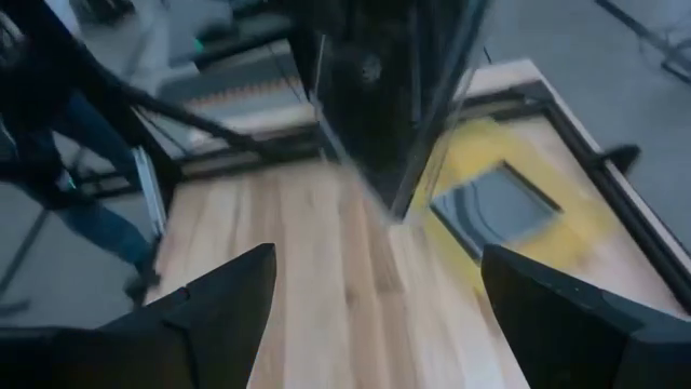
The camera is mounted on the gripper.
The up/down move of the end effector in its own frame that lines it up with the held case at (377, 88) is 43 mm up.
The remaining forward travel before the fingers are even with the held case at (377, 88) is 112 mm.
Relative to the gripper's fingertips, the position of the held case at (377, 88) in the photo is higher.
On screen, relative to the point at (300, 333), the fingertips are higher.
